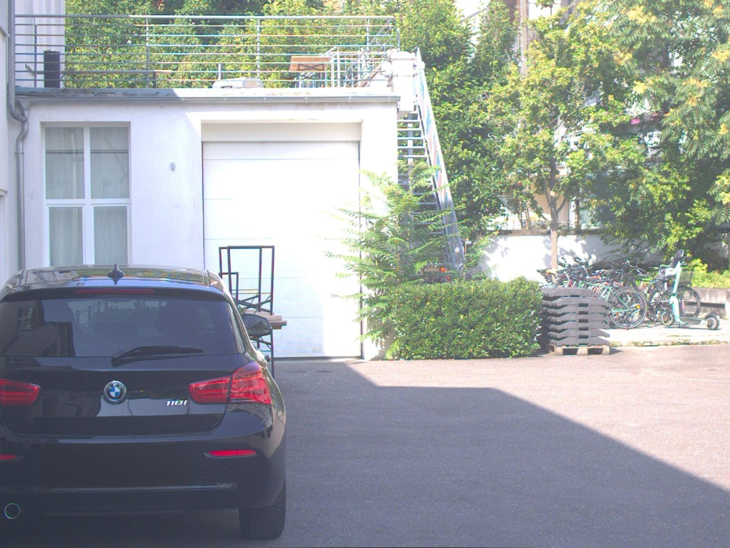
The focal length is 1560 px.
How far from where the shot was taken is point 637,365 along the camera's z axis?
68.6ft

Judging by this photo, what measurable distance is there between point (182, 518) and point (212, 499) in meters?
0.27

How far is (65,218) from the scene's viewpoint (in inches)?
935

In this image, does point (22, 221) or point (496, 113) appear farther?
point (496, 113)

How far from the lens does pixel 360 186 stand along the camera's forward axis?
80.0ft

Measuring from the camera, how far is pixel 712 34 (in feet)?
105

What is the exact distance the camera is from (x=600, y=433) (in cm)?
1288

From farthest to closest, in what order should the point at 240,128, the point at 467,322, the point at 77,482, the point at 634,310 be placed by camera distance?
the point at 634,310
the point at 240,128
the point at 467,322
the point at 77,482

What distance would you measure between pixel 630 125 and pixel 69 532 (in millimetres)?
23435

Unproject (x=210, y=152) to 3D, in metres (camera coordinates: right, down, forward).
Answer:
(-2.31, -1.80, 23.47)

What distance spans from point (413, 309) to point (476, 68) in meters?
14.0

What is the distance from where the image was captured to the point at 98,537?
7.94 m

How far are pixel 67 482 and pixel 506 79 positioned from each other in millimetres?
29381

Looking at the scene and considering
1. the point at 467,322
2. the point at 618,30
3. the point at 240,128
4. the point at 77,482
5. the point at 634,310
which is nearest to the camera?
the point at 77,482

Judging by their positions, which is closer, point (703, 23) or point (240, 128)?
point (240, 128)

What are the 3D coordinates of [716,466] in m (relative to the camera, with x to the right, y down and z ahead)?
(2.50, 1.35, 11.06)

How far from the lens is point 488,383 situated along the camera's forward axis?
17.9 meters

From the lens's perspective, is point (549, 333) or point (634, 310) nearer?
point (549, 333)

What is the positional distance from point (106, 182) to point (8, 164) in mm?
2602

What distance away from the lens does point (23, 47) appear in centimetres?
2290

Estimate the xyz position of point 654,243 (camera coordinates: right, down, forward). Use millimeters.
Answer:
(6651, -696, 35732)

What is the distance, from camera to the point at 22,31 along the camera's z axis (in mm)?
22791

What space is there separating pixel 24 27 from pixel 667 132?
50.4ft
